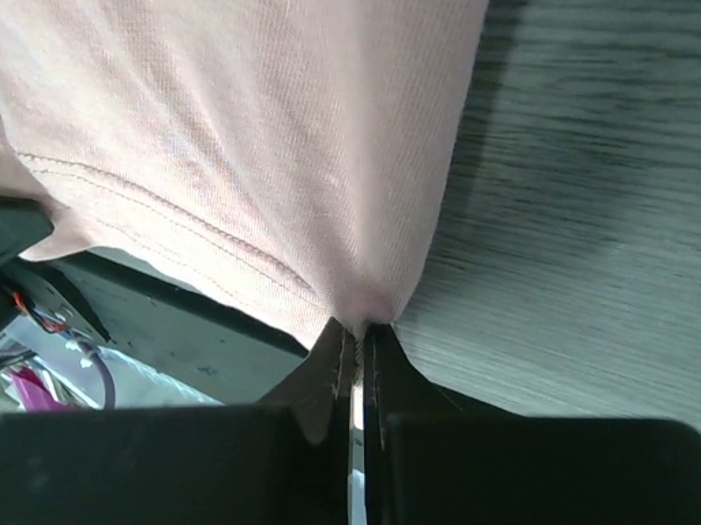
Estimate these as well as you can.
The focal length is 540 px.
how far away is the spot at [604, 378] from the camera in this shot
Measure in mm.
The camera is 121 millimeters from the spot at [604, 378].
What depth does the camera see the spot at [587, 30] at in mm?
68 millimeters.
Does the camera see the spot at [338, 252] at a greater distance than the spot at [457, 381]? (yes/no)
No
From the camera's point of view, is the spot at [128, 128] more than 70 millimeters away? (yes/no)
Yes
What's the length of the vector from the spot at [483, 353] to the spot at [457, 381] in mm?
Just about 23 millimeters.
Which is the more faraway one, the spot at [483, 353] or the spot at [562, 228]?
The spot at [483, 353], by depth.
